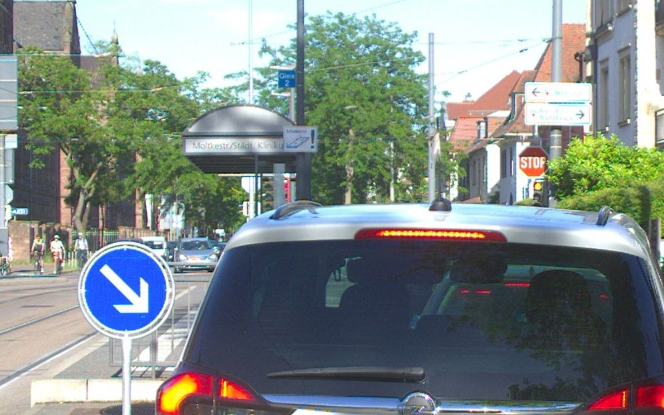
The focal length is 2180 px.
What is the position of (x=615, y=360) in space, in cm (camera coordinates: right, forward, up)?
(82, 628, -44)

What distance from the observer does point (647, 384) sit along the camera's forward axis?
20.6 ft

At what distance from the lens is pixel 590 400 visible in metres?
6.19

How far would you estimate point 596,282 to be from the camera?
20.9 ft

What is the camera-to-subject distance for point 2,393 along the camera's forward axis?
68.2 feet

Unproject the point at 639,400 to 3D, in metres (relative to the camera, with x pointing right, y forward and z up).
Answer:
(0.88, 6.22, -0.55)

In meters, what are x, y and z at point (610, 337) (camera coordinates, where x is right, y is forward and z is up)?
(0.81, 6.30, -0.38)

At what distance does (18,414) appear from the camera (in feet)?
60.1

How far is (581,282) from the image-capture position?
6.41m

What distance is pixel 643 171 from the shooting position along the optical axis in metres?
56.7

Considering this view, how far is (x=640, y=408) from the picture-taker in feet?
20.4

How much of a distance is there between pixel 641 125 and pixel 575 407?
64.7 meters

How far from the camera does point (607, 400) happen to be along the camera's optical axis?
20.3ft
